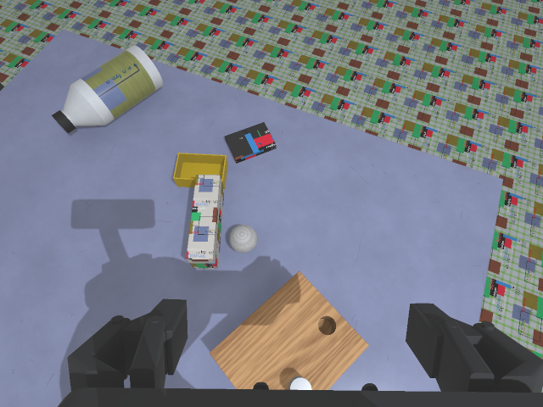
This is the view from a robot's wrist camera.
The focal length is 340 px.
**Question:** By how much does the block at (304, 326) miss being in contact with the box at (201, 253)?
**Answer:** 2.9 in

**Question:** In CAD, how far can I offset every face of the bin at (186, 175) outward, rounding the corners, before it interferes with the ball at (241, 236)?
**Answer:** 2.6 in

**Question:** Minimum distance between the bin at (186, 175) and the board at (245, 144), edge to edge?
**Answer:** 0.4 in

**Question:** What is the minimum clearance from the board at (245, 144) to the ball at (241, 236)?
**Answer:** 4.0 in

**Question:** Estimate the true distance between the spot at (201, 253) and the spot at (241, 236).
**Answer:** 2.0 in

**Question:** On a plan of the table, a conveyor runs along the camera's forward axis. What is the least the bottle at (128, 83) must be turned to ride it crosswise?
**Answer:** 46 deg

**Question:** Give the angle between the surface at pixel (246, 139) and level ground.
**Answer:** 0 deg

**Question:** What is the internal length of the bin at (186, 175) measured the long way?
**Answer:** 2.5 in

